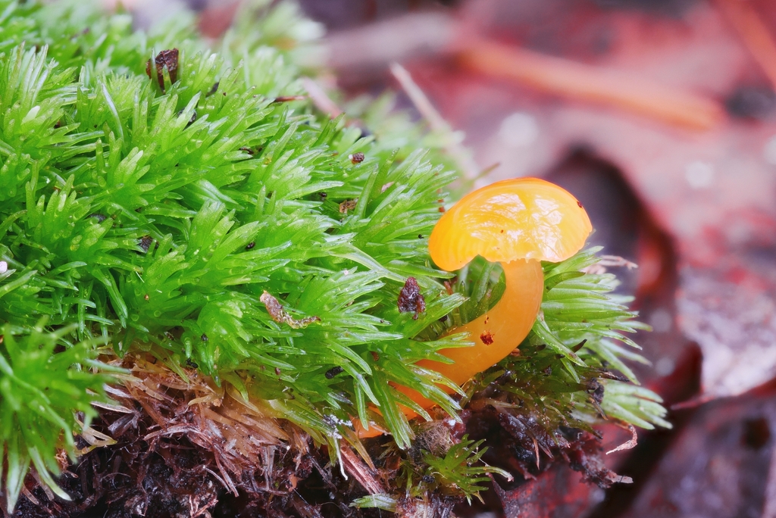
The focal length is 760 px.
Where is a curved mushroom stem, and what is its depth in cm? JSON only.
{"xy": [487, 332], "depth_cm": 6.2}
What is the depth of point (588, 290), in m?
0.066
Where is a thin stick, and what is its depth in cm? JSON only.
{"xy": [590, 83], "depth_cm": 13.2}
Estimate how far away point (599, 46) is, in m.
0.136
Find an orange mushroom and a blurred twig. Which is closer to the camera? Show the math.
Orange mushroom: pixel (520, 255), depth ≈ 5.9 cm
Blurred twig: pixel (517, 68), depth ≈ 13.7 cm
Comparison: 5.9 < 13.7
Answer: orange mushroom
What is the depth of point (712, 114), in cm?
12.4
